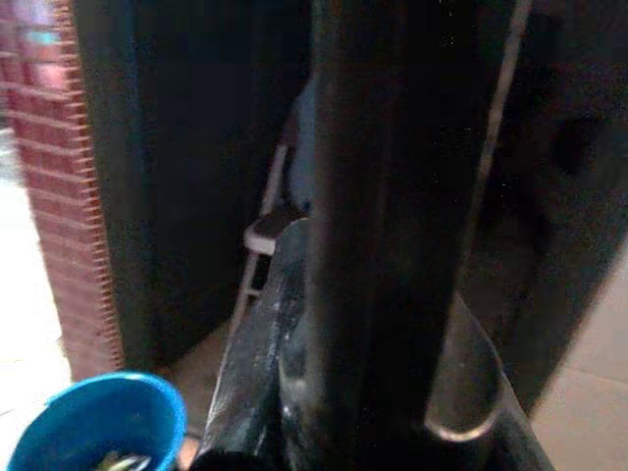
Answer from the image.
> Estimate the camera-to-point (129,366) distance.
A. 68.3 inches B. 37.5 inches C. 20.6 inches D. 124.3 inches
B.
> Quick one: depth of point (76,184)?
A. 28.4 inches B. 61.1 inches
A.
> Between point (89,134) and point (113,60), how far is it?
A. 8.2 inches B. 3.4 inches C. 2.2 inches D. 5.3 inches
D.
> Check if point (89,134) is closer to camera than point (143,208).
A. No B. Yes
B.
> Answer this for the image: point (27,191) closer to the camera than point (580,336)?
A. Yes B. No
B.
